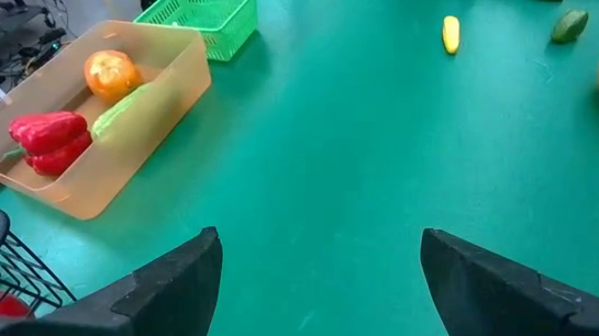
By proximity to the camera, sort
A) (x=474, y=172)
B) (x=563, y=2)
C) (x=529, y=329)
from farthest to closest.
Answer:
1. (x=563, y=2)
2. (x=474, y=172)
3. (x=529, y=329)

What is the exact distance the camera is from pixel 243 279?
289mm

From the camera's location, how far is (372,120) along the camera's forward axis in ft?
1.242

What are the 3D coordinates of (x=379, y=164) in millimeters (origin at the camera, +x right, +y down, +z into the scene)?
(76, -3, 341)

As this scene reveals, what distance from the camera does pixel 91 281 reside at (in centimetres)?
31.0

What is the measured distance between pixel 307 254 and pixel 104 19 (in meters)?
3.063

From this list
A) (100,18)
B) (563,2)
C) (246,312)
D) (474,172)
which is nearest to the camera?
(246,312)

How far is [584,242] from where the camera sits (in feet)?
0.868

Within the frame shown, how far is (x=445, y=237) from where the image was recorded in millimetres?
97

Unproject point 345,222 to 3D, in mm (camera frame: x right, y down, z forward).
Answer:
(40, 47, 307)

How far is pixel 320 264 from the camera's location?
0.287m

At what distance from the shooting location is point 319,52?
0.473 meters

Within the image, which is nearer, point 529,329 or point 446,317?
point 529,329

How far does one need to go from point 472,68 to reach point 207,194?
1.050 feet

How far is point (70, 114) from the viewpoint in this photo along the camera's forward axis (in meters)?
0.400

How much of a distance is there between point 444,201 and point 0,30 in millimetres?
3425

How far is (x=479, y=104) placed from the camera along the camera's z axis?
14.50 inches

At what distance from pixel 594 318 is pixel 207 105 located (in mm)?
430

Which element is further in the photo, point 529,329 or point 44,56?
point 44,56

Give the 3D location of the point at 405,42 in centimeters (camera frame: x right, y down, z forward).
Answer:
(13.2, -15.8, 45.6)

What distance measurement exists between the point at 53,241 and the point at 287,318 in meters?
0.255

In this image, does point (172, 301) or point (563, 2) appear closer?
point (172, 301)

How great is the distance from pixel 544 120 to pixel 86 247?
0.456 meters
